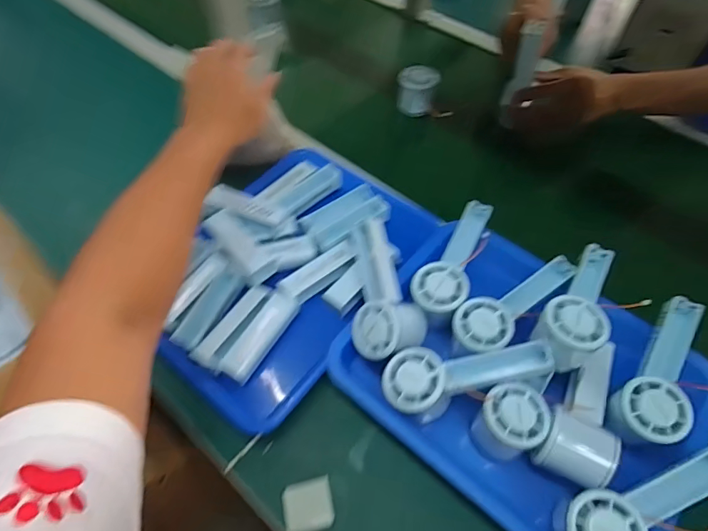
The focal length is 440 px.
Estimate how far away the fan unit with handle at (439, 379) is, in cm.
41.3
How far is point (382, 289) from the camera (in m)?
0.45
